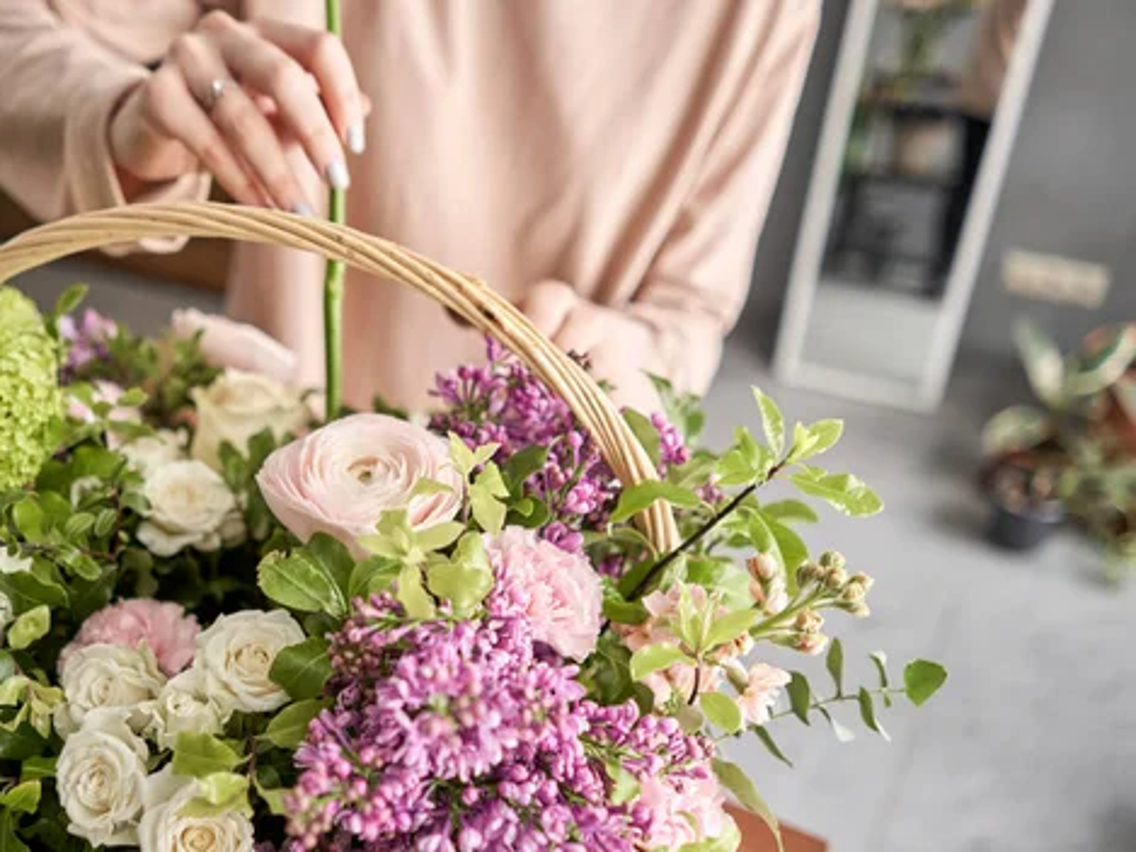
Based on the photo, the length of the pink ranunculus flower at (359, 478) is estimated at seventy-five millimetres.
